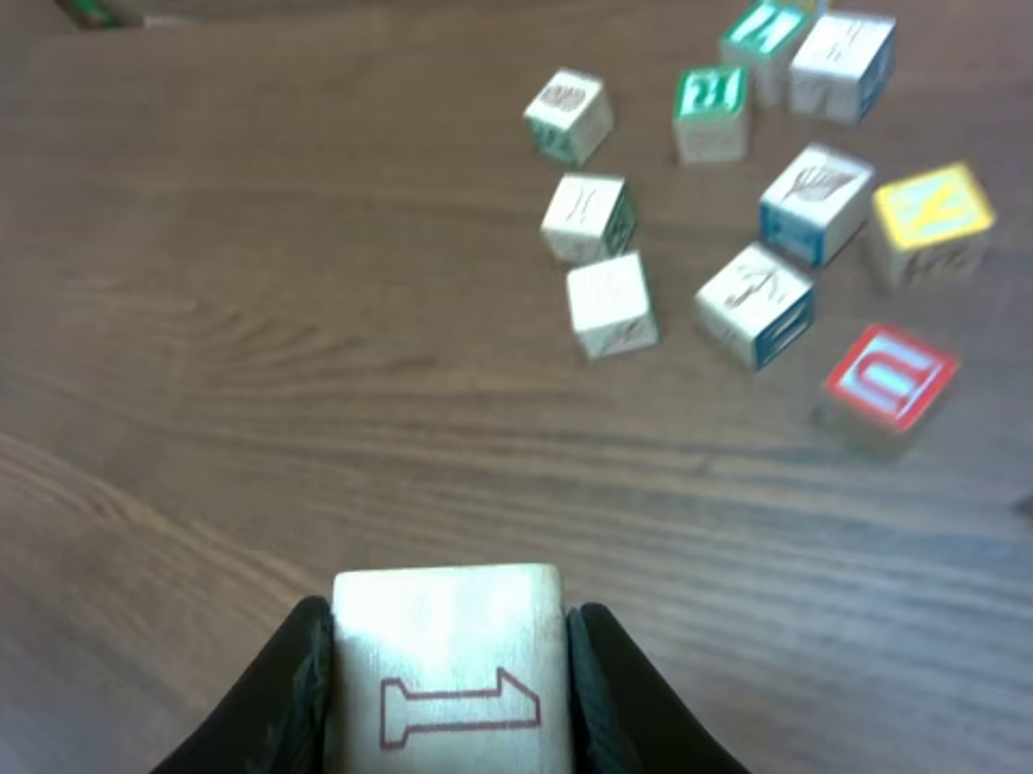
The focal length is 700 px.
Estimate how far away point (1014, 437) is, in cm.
23.5
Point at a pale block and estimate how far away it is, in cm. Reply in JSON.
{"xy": [450, 635], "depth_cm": 8.2}
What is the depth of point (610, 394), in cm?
30.2
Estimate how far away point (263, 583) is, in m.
0.332
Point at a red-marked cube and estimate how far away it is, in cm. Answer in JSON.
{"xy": [892, 377], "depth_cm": 23.0}
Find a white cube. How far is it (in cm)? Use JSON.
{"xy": [607, 297], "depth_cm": 28.6}
